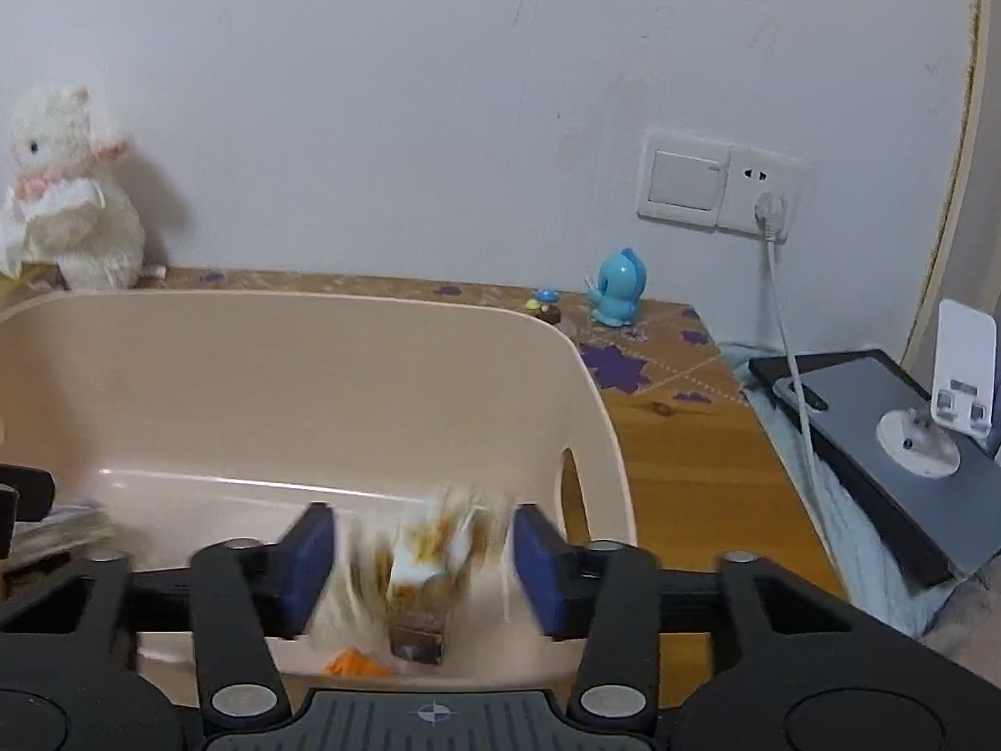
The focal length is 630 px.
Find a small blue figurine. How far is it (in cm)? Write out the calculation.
Position in the image: (615, 298)
Edge pixels: (605, 324), (629, 248)
Apparent span = sqrt((629 - 605)**2 + (324 - 248)**2) = 80 px
Real span ~ 7.4 cm
Depth = focal length * real span / apparent span = 630 * 7.4 / 80 = 58.3 cm
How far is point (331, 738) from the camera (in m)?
0.052
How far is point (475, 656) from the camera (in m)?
0.254
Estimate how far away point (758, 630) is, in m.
0.067
